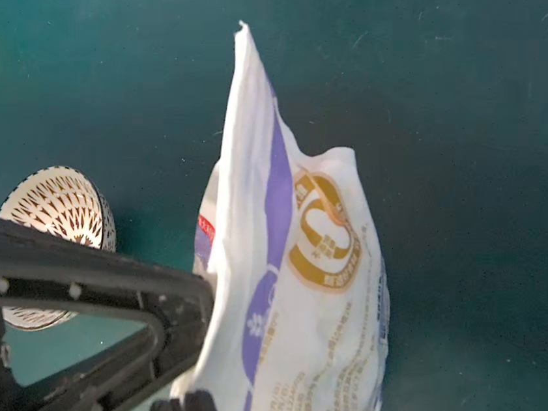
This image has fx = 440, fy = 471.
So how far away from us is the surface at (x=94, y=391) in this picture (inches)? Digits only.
3.7
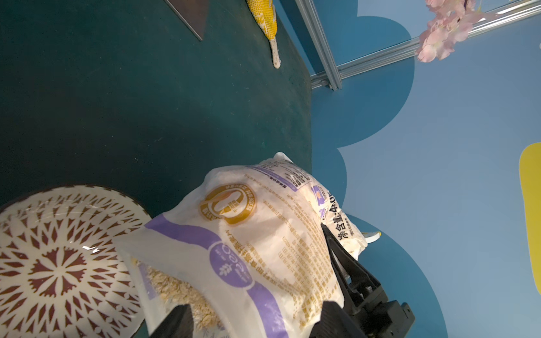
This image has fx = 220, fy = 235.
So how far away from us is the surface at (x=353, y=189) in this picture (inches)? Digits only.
27.9
